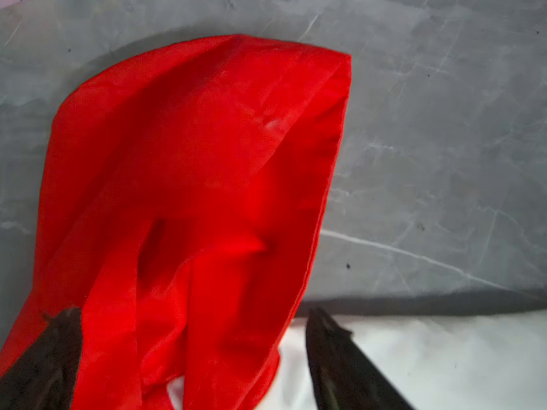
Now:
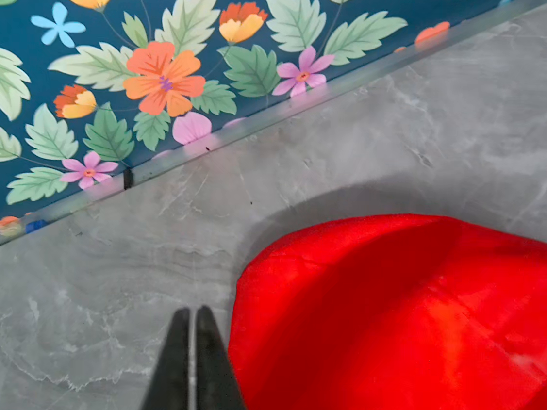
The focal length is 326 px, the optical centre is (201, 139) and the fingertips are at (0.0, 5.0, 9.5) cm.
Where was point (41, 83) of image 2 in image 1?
out of view
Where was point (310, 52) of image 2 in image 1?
out of view
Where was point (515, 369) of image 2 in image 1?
[266, 133]
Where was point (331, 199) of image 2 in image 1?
[148, 42]
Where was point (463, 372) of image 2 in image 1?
[230, 142]
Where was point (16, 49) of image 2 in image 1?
out of view
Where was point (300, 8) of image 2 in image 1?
out of view
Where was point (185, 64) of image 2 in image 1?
out of view
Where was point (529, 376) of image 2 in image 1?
[274, 136]
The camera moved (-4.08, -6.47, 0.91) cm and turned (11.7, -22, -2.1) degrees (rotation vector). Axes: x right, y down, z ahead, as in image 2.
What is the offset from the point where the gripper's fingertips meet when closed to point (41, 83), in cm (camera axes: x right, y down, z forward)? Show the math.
Match in image 1: out of view, so can't triangulate
Depth by eye ~ 26.8 cm
Right of the camera ~ -13.1 cm
Down from the camera ~ -4.3 cm
From the fingertips = (right, down, depth) - fingertips = (-13.1, -4.3, 26.8) - (0.0, 5.0, 9.5) = (-13.1, -9.3, 17.3) cm
Between the fingers? no
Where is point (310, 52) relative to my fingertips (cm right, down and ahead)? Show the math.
Match in image 1: out of view, so can't triangulate
Depth by eye ~ 30.8 cm
Right of the camera ~ 10.4 cm
Down from the camera ~ -7.7 cm
From the fingertips = (right, down, depth) - fingertips = (10.4, -7.7, 30.8) - (0.0, 5.0, 9.5) = (10.4, -12.7, 21.3) cm
Between the fingers? no
